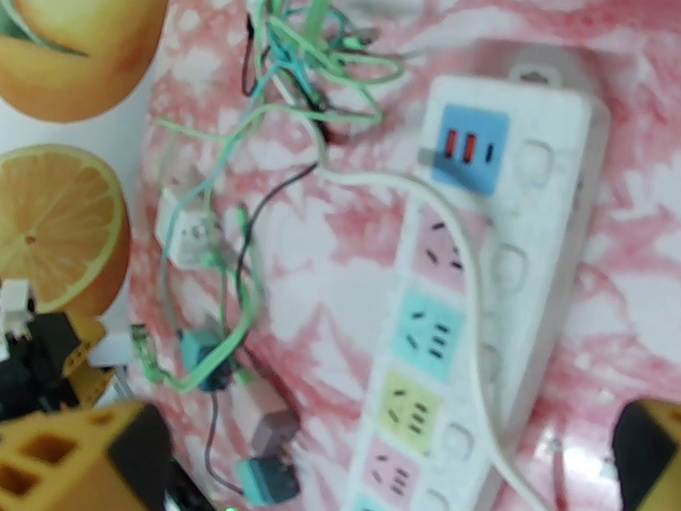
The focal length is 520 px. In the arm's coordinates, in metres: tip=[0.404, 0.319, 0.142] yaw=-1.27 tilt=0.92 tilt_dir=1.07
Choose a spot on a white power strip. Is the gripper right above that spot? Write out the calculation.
White power strip: pixel (514, 152)
Spot straight below the gripper: (625, 341)
Gap right in the picture ≈ -0.034 m
Gap up in the picture ≈ 0.077 m
Picture right, in the arm's axes = (cos(yaw), sin(yaw)) = (cos(-1.27), sin(-1.27)) = (0.296, -0.955)
Picture up, in the arm's axes = (-sin(yaw), cos(yaw)) = (0.955, 0.296)
Move = gap right * picture right + gap up * picture up = -0.034 * (0.296, -0.955) + 0.077 * (0.955, 0.296) = (0.063, 0.055) m
Goal = tip + move = (0.404, 0.319) + (0.063, 0.055) = (0.467, 0.374) m
Length of the move = sqrt(0.063^2 + 0.055^2) = 0.084 m
Lined up (within 0.02 m)? 0.084 >= 0.02, so no
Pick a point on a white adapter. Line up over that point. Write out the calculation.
White adapter: pixel (190, 246)
Spot straight below the gripper: (625, 341)
Gap right in the picture ≈ -0.337 m
Gap up in the picture ≈ 0.047 m
Picture right, in the arm's axes = (cos(yaw), sin(yaw)) = (cos(-1.27), sin(-1.27)) = (0.296, -0.955)
Picture up, in the arm's axes = (-sin(yaw), cos(yaw)) = (0.955, 0.296)
Move = gap right * picture right + gap up * picture up = -0.337 * (0.296, -0.955) + 0.047 * (0.955, 0.296) = (-0.055, 0.336) m
Goal = tip + move = (0.404, 0.319) + (-0.055, 0.336) = (0.349, 0.655) m
Length of the move = sqrt((-0.055)^2 + 0.336^2) = 0.340 m
Already lined up (within 0.02 m)? 0.340 >= 0.02, so no
